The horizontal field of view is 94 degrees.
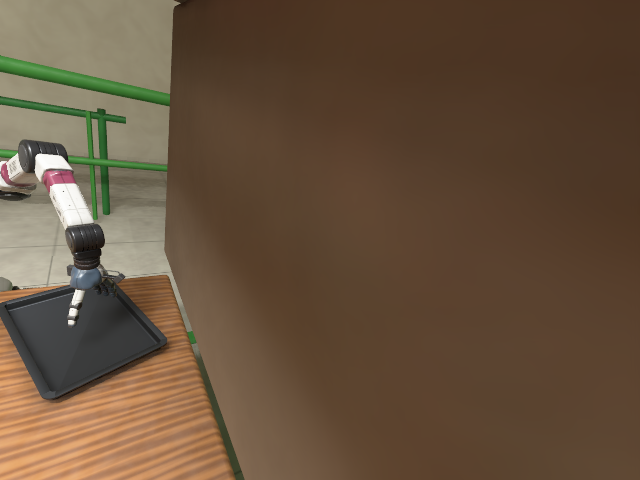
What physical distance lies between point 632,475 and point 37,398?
1.087 m

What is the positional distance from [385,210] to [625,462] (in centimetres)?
21.0

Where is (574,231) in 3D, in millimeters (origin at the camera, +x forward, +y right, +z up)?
(165, 141, 5)

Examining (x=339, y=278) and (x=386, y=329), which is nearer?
(x=386, y=329)

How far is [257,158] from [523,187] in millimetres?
393

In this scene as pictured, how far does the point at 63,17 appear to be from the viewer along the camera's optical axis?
13.209ft

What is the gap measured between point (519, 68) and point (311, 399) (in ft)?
1.311

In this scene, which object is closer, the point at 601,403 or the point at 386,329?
the point at 601,403

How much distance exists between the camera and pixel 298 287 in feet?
1.323

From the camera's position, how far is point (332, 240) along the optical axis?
0.339 meters

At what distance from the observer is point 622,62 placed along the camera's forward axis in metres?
0.147

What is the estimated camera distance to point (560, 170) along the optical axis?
0.169 metres

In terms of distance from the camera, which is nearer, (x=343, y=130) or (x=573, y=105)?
(x=573, y=105)

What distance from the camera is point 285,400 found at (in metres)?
0.449

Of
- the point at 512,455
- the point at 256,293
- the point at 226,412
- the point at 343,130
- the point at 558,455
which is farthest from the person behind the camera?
the point at 226,412

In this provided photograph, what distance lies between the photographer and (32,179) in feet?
3.209

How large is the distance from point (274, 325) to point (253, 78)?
0.400m

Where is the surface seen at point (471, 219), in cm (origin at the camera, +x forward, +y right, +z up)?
(21.0, 10.7, 1.5)

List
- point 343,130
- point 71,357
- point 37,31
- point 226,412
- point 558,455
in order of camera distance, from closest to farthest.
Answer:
point 558,455 < point 343,130 < point 226,412 < point 71,357 < point 37,31

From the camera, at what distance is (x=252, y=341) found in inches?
21.28

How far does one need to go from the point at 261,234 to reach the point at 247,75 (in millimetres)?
272

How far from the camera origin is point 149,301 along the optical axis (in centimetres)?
113.6

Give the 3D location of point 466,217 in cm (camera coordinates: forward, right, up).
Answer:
(21.3, 10.5, 1.6)
